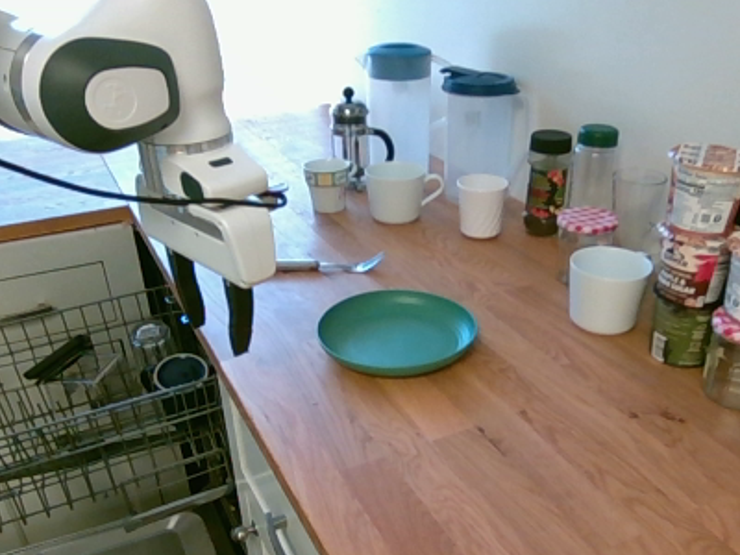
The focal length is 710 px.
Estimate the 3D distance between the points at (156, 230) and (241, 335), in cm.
14.7
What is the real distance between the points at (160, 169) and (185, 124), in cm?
4.8
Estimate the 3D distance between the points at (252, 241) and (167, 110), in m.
0.128
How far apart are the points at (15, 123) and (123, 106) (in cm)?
10.8
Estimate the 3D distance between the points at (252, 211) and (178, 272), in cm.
17.0
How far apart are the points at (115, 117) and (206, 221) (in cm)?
13.2
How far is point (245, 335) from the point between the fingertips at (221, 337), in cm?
5.5
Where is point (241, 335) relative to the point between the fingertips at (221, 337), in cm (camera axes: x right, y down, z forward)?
3.3, 0.0, -4.5
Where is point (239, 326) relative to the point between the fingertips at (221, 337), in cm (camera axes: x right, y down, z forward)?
3.4, -0.9, -5.4
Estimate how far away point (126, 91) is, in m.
0.558
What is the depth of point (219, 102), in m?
0.645
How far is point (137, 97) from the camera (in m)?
0.565
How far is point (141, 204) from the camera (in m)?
0.755
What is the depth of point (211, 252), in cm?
68.3
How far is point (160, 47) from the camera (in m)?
0.578
